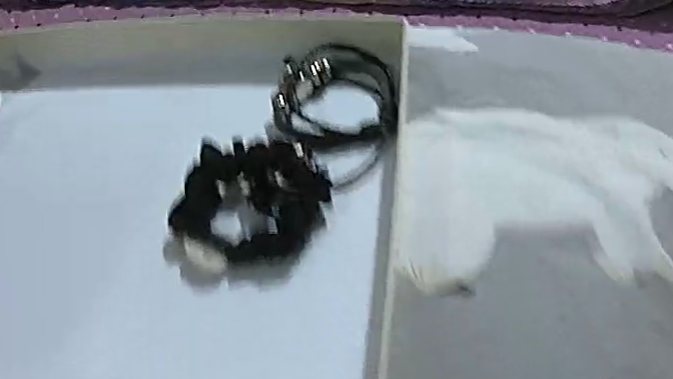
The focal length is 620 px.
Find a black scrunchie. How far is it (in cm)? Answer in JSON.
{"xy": [274, 178], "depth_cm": 27.5}
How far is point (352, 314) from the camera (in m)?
0.243
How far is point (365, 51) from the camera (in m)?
0.331
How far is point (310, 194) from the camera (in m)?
0.262
